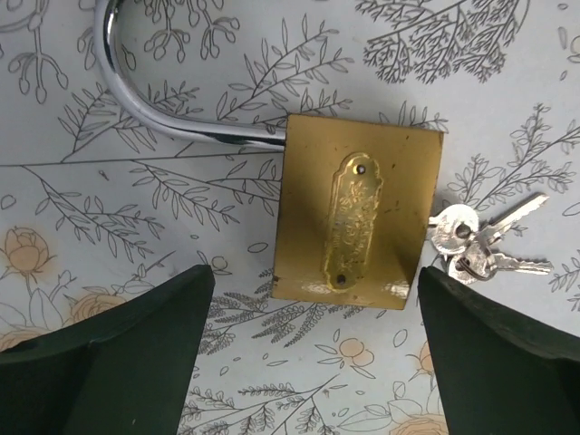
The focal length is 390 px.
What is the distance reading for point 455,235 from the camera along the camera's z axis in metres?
0.14

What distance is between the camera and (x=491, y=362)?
0.08 metres

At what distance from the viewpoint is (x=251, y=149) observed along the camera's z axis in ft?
0.45

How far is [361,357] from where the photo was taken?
0.17m

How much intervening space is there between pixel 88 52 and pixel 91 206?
0.171ft

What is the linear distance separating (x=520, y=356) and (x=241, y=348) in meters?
0.12

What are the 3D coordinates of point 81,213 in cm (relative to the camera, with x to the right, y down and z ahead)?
(-7.6, -0.1, 14.7)

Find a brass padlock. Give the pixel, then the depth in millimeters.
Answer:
(356, 217), 125 millimeters

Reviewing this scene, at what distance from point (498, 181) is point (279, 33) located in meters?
0.09

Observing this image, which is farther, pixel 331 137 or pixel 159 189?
pixel 159 189

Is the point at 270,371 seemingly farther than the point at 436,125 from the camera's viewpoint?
Yes

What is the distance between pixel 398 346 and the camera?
0.17 meters

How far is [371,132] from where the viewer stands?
0.12 metres

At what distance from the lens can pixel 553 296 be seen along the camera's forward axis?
0.502 feet

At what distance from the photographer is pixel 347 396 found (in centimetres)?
17.6

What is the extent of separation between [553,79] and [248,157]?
10.6 centimetres

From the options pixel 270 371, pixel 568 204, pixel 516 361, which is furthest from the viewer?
pixel 270 371

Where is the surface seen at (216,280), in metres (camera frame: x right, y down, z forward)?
(-0.029, 0.025, 0.156)
